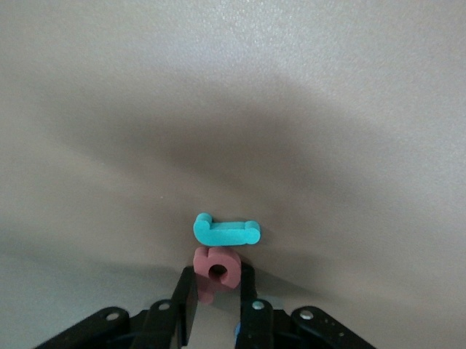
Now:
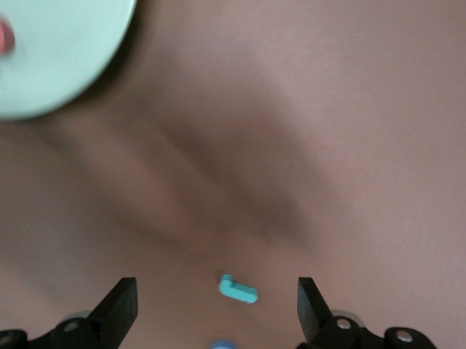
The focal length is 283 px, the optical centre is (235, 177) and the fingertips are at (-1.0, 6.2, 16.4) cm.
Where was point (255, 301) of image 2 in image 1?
[257, 241]
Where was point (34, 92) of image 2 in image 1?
out of view
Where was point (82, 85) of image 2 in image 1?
out of view
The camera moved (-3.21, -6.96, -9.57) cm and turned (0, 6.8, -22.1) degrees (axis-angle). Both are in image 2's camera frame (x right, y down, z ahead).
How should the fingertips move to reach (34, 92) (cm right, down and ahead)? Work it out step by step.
In image 1: out of view, so can't triangulate
Depth ≈ 18.2 cm
Right of the camera ≈ -13.1 cm
Down from the camera ≈ -5.5 cm
From the fingertips = (right, down, depth) − fingertips = (-13.1, -5.5, 18.2) − (-1.0, 6.2, 16.4) = (-12.1, -11.7, 1.8) cm
Between the fingers? no
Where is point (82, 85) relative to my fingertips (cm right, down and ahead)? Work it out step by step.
In image 1: out of view, so can't triangulate
Depth ≈ 16.7 cm
Right of the camera = (x − centre x) × depth / focal length = (82 − 235) × 16.7 / 283 = -9.0 cm
Down from the camera = (y − centre y) × depth / focal length = (85 − 177) × 16.7 / 283 = -5.4 cm
From the fingertips = (right, down, depth) − fingertips = (-9.0, -5.4, 16.7) − (-1.0, 6.2, 16.4) = (-8.0, -11.6, 0.3) cm
Between the fingers? no
